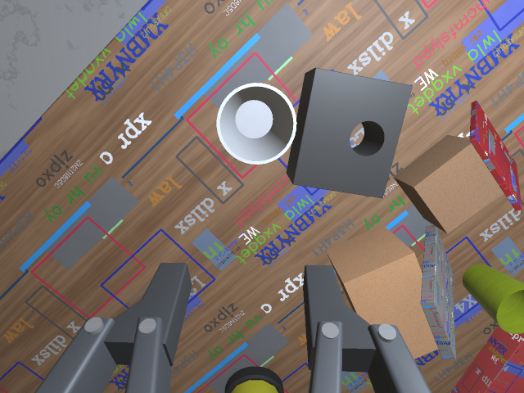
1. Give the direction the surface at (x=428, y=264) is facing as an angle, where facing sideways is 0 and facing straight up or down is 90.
0 degrees.
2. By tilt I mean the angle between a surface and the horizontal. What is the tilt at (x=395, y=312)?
0 degrees.
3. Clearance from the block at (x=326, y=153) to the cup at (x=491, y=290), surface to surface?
195 mm.
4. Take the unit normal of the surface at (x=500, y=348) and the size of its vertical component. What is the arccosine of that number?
90 degrees.
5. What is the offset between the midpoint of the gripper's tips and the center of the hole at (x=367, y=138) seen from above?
132 mm.
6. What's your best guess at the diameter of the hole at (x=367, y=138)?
38 mm.
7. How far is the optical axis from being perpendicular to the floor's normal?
75 degrees.
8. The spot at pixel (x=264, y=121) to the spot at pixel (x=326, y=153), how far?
94 mm.
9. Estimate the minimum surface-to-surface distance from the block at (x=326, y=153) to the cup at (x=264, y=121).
19 mm.
